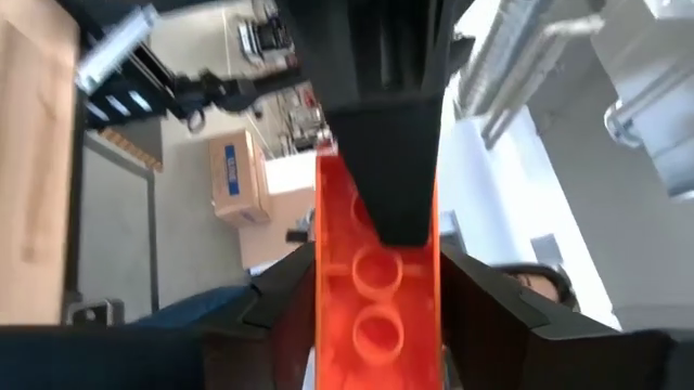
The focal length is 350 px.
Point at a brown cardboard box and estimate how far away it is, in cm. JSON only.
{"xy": [236, 157], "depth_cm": 322.0}
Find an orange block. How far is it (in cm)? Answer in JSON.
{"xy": [376, 281], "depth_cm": 9.4}
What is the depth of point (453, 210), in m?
3.368
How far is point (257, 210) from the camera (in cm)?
322.9
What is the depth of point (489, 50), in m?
3.008
